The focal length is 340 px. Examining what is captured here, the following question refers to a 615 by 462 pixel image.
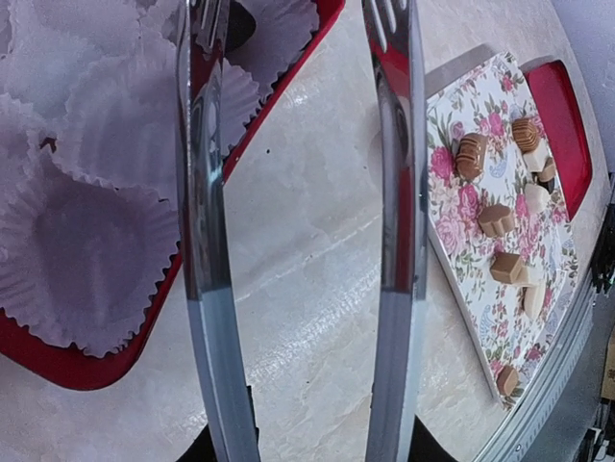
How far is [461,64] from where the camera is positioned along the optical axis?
0.239 m

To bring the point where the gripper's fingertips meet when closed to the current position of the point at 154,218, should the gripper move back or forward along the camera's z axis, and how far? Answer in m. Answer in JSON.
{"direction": "forward", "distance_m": 0.033}

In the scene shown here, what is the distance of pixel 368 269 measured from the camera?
0.193m

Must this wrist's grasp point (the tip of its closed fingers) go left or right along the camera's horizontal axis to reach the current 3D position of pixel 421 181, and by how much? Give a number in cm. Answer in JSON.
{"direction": "right", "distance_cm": 1.7}

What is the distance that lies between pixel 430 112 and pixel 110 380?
0.751ft

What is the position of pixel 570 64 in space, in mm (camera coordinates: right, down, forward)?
(440, -281, 401)

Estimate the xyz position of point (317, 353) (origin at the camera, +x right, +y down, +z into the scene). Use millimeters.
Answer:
(5, 67, 178)

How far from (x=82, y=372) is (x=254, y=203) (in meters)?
0.107

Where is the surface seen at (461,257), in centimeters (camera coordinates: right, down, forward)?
(11.1, 1.9, 22.9)

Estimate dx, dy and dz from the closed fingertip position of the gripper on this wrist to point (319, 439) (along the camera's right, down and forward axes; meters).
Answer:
(0.005, 0.075, 0.085)

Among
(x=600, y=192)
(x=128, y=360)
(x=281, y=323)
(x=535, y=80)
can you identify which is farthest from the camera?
(x=600, y=192)

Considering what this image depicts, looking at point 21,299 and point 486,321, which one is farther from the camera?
point 486,321

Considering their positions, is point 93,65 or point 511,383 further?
point 511,383

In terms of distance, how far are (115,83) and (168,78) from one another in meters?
0.025

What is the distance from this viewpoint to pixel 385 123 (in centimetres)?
5.8

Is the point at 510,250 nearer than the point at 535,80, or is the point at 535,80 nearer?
the point at 510,250

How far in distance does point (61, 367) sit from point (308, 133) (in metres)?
0.154

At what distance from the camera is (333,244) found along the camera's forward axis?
0.182m

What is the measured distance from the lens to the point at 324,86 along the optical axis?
0.179 meters

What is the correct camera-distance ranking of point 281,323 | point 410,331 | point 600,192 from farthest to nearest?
point 600,192 > point 281,323 > point 410,331

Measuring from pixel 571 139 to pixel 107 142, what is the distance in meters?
0.517

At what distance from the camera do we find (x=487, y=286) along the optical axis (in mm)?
246

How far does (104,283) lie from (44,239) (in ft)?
0.107

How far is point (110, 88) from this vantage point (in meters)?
0.115

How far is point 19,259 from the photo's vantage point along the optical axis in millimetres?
97

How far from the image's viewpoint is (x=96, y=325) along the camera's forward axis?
12.0cm

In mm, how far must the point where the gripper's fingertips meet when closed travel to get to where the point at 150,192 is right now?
90
